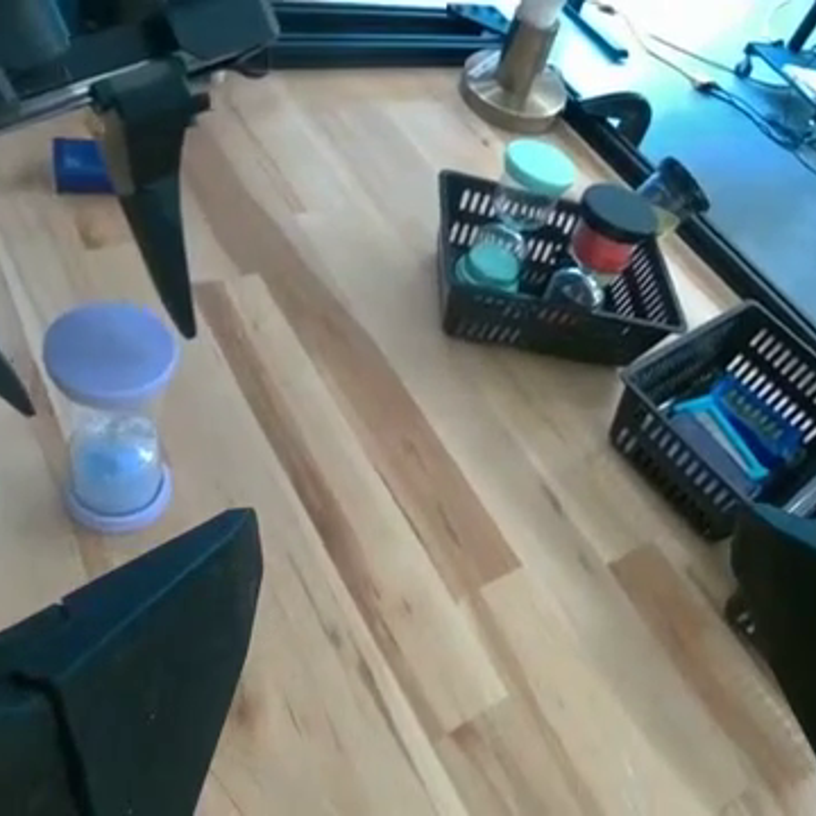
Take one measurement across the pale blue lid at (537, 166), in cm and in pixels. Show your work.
Actual size ≈ 4.2 cm
Edges: (507, 151), (572, 184)
Size in pixels = sqrt((572 - 507)^2 + (184 - 151)^2) = 73 px
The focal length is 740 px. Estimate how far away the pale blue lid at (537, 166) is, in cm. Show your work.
Distance from the camera = focal length * actual size / size in pixels = 740 * 4.2 / 73 = 42.6 cm
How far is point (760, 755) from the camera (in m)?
0.348
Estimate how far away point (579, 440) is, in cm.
44.1
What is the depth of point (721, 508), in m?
0.395
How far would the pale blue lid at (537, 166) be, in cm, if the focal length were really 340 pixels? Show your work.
Distance from the camera = focal length * actual size / size in pixels = 340 * 4.2 / 73 = 19.6 cm
